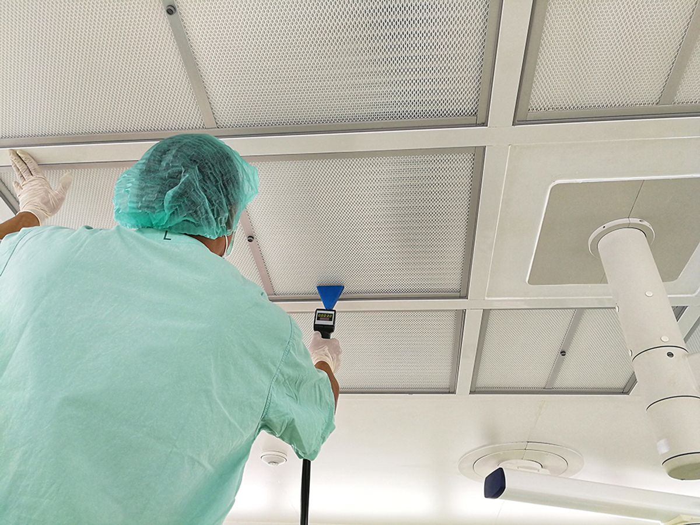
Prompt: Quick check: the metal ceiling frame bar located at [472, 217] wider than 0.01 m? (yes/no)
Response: yes

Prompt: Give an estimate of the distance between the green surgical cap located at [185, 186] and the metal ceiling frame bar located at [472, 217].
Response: 0.82 m

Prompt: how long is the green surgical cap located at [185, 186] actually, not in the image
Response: 0.28 m

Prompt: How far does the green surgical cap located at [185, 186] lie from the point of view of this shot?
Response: 1.40 m

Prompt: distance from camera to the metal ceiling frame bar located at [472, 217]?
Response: 1.93 m

